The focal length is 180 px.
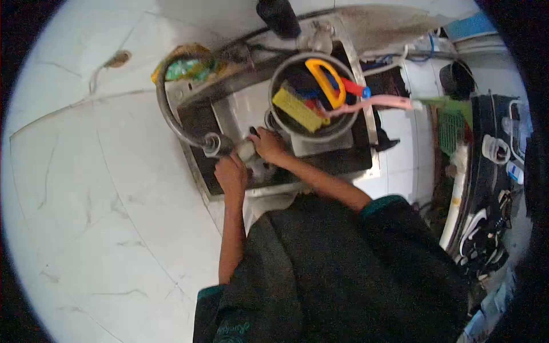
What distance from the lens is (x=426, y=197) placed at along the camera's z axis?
96.2 cm

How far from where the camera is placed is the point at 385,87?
82.1 centimetres

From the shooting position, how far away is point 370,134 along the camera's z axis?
38.8 cm

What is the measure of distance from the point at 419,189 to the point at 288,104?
131.0cm

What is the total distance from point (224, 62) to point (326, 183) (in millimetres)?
419

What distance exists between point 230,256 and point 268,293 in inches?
5.06

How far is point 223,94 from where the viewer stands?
658 millimetres

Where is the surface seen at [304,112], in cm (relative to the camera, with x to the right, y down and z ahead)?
(7.6, -14.6, 37.1)

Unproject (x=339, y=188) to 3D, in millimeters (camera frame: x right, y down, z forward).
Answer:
(136, 21, 326)

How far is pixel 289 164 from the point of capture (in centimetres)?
39.9

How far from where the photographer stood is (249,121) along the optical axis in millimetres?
676

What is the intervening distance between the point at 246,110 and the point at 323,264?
0.592 metres

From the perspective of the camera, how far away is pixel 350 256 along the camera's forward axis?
284 mm

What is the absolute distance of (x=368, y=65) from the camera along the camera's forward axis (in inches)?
33.94

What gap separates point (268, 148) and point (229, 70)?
253 mm

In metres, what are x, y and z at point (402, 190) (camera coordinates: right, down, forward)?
(1.059, 0.102, 1.107)

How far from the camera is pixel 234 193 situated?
40.7cm
